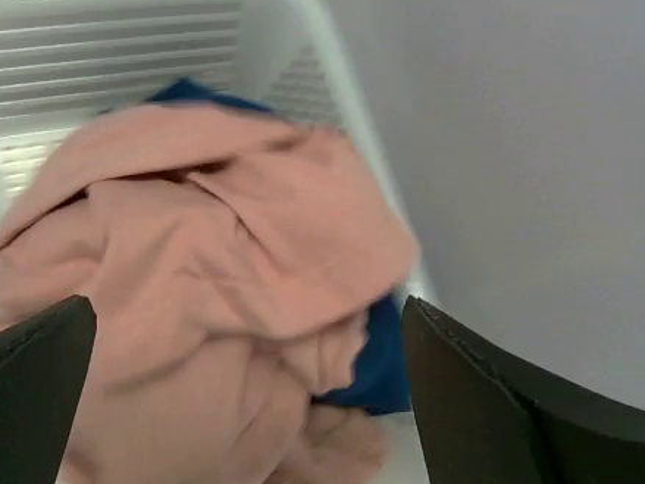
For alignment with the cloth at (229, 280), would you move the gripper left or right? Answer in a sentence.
In this image, the cloth at (229, 280) sits on the gripper's left.
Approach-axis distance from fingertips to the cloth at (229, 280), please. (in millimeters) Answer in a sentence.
Measured along the approach axis, the fingertips are short of the cloth at (229, 280) by 70 millimeters.
